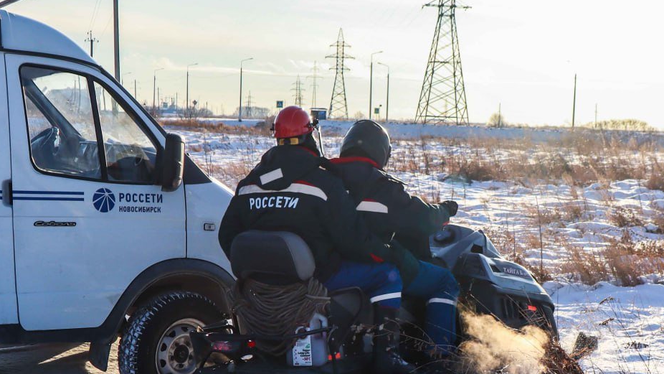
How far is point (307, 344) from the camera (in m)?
4.578
